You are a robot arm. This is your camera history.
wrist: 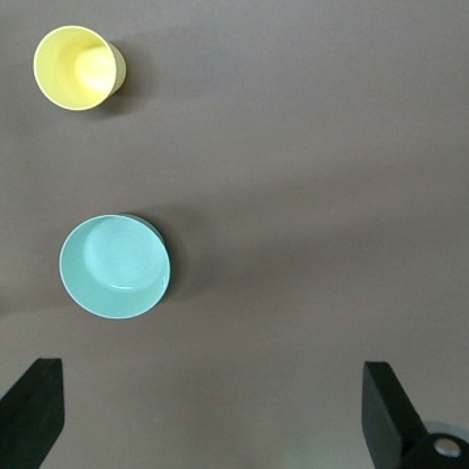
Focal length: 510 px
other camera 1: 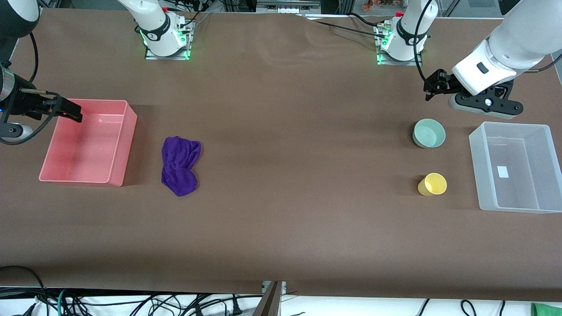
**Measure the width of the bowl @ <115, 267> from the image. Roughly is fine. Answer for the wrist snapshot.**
122 mm

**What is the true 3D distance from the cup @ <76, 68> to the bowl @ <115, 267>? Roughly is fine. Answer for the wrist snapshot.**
Best guess: 230 mm.

